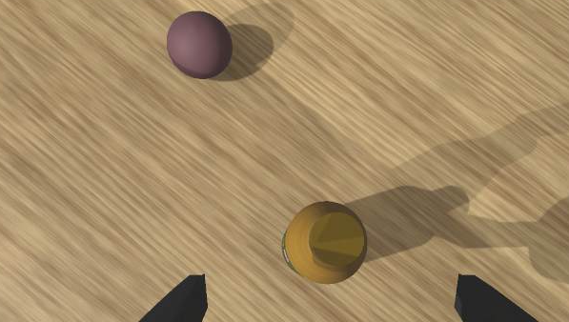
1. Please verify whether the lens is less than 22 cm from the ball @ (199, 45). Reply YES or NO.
NO
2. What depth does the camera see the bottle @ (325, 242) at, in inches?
Looks like 8.0 in.
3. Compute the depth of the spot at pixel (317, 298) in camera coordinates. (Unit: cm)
Roughly 31.6 cm.
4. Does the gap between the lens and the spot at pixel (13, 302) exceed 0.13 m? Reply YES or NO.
YES
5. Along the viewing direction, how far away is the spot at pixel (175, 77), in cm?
Depth: 36.4 cm.
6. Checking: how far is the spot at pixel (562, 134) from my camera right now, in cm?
That's 36.4 cm.
